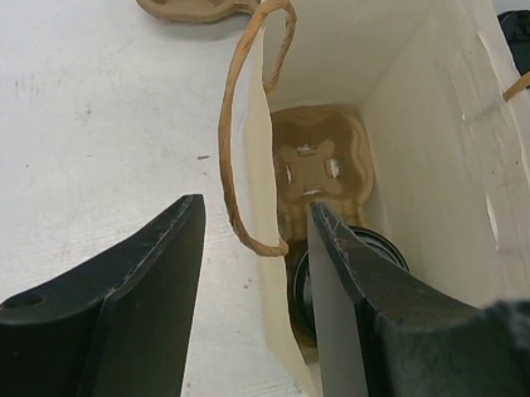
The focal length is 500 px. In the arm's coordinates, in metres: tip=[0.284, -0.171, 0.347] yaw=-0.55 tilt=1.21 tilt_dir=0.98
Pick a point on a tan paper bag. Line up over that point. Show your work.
Tan paper bag: at (394, 39)
Going straight down, the gripper lands at: (227, 281)
Offset right in the image ≈ 0.104 m
Offset up in the image ≈ 0.150 m
Image right, in the arm's axes = (cos(yaw), sin(yaw)) = (cos(-0.55), sin(-0.55)) = (0.853, -0.523)
Image up, in the arm's axes = (-sin(yaw), cos(yaw)) = (0.523, 0.853)
Move = offset right · image right + offset up · image up = 0.104 · (0.853, -0.523) + 0.150 · (0.523, 0.853) = (0.167, 0.074) m
New position = tip + move = (0.284, -0.171) + (0.167, 0.074) = (0.451, -0.097) m
Distance to move = √(0.167² + 0.074²) = 0.183 m
Lined up before moving (within 0.02 m)? 0.183 ≥ 0.02, so no
